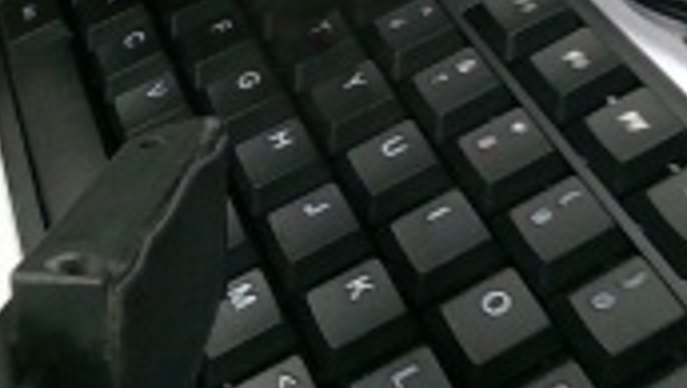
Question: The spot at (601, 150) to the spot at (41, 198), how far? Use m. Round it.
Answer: 0.11

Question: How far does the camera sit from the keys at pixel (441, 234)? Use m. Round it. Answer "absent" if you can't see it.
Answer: 0.15

